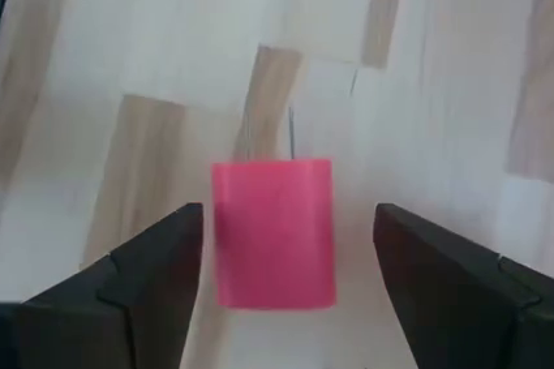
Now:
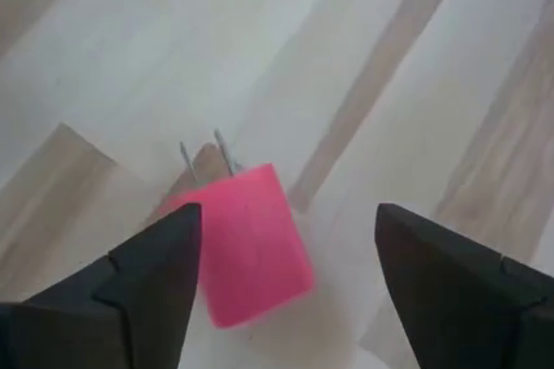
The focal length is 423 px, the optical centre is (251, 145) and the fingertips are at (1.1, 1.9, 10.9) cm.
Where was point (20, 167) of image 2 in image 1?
[109, 147]
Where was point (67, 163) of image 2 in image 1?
[144, 125]
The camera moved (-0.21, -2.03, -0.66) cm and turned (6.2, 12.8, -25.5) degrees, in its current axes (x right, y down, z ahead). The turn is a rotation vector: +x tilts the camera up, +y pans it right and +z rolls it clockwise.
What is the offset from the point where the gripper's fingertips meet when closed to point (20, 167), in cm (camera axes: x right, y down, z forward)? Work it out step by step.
Same point in image 1: (109, 147)
Lens distortion: small
Corrected for the turn = (109, 147) rotated by (-6.2, -12.8, 25.5) degrees = (1, 104)
Shift in y = 104 − 167 = -63 px
Pixels from centre = 104 − 145 = -41 px
Depth = (focal length × move down − pixels from centre × move ahead) ÷ shift = (423 × (-2.03) − (-41) × (-0.66)) ÷ (-63) = (-858.69 − 27.06) ÷ (-63) = -885.75 ÷ (-63) = 14.1 cm
Right of the camera = (x − centre x) × depth ÷ focal length = (20 − 251) × 14.1 ÷ 423 = -7.7 cm
Down from the camera = (y − centre y) × depth ÷ focal length = (167 − 145) × 14.1 ÷ 423 = 0.7 cm
From the fingertips = (right, down, depth) − fingertips = (-7.7, 0.7, 14.1) − (1.1, 1.9, 10.9) = (-8.8, -1.2, 3.2) cm
Between the fingers? no
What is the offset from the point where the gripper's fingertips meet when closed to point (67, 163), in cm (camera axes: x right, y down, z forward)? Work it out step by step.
Same point in image 1: (144, 125)
Lens distortion: small
Corrected for the turn = (144, 125) rotated by (-6.2, -12.8, 25.5) degrees = (51, 100)
Shift in y = 100 − 163 = -63 px
Pixels from centre = 100 − 145 = -45 px
Depth = (focal length × move down − pixels from centre × move ahead) ÷ shift = (423 × (-2.03) − (-45) × (-0.66)) ÷ (-63) = (-858.69 − 29.7) ÷ (-63) = -888.39 ÷ (-63) = 14.1 cm
Right of the camera = (x − centre x) × depth ÷ focal length = (67 − 251) × 14.1 ÷ 423 = -6.1 cm
Down from the camera = (y − centre y) × depth ÷ focal length = (163 − 145) × 14.1 ÷ 423 = 0.6 cm
From the fingertips = (right, down, depth) − fingertips = (-6.1, 0.6, 14.1) − (1.1, 1.9, 10.9) = (-7.2, -1.3, 3.2) cm
Between the fingers? no
